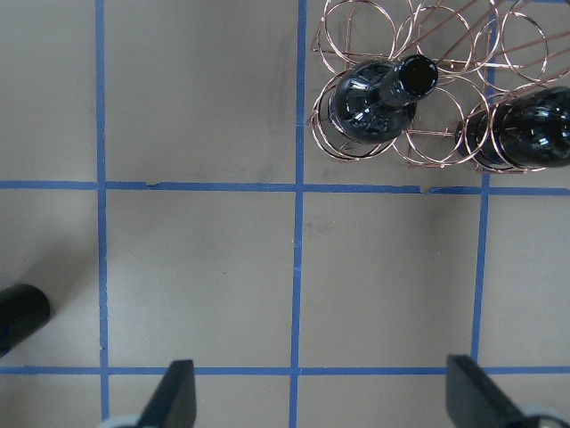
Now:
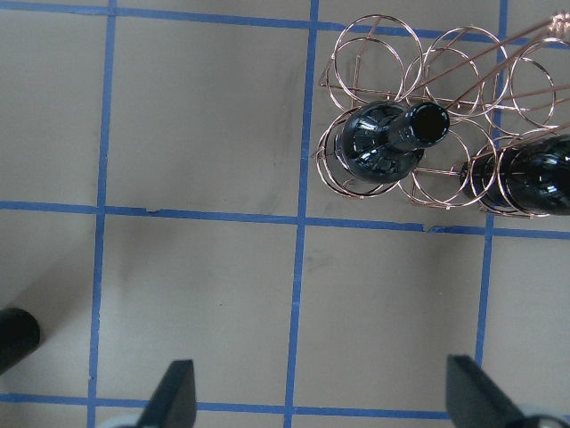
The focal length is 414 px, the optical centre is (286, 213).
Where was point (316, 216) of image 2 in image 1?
[314, 182]
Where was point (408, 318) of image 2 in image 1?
[407, 279]
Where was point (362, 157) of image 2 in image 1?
[356, 117]
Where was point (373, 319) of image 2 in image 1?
[373, 281]
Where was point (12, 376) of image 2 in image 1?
[26, 350]
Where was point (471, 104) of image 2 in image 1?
[464, 63]
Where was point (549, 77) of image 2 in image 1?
[540, 30]
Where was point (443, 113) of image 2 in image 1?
[432, 65]
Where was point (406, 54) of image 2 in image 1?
[397, 15]
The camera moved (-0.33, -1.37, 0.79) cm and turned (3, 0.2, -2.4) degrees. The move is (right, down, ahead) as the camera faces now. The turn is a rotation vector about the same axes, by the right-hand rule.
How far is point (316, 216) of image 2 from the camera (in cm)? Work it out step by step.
Match in image 1: (314, 182)
Lens distortion: small
With the camera's turn undone = (314, 182) rotated by (-3, -0.2, 2.4) degrees = (313, 205)
Shift in y = 205 - 216 = -11 px
Pixels from centre = 205 - 213 = -8 px
Depth = (focal length · move down - pixels from centre · move ahead) / shift = (414 · (-1.37) - (-8) · 0.79) / (-11) = (-567.18 - (-6.32)) / (-11) = -560.86 / (-11) = 51.0 cm
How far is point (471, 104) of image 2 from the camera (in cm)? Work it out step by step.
Match in image 1: (464, 63)
Lens distortion: small
With the camera's turn undone = (464, 63) rotated by (-3, -0.2, 2.4) degrees = (465, 95)
Shift in y = 95 - 104 = -9 px, too small to triangulate
Depth ≈ 50.6 cm
